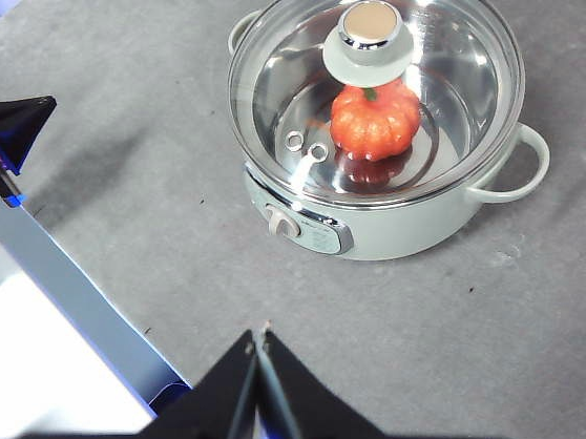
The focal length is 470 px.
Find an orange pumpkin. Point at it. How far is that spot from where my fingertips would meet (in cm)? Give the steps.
Where the fingertips would meet: at (257, 341), depth: about 13.4 cm
Orange pumpkin: at (374, 126), depth: about 41.7 cm
Forward = object depth - fingertip depth = 41.7 - 13.4 = 28.3 cm
Right of the fingertips: about 10.2 cm
Down from the fingertips: about -13.5 cm
Distance = sqrt(forward^2 + right^2 + down^2) = sqrt(28.3^2 + 10.2^2 + (-13.5)^2) = 33.0 cm
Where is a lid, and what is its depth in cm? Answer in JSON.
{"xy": [463, 74], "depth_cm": 43.1}
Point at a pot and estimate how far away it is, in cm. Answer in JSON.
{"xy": [347, 212], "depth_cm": 36.7}
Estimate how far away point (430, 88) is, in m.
0.47
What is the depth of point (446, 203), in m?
0.37
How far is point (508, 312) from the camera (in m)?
0.44
